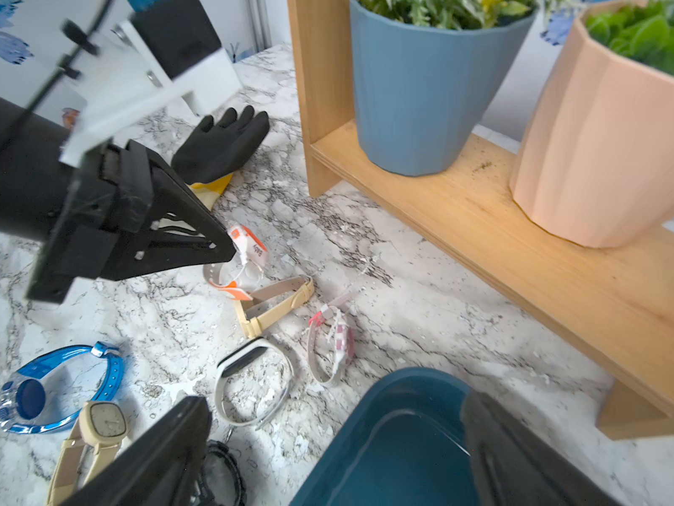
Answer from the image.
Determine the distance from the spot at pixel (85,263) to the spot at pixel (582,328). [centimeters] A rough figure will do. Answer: Roughly 30cm.
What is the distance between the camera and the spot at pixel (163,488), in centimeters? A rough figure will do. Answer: Roughly 8cm from the viewpoint.
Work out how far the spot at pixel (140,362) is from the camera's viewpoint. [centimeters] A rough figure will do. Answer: Roughly 26cm from the viewpoint.
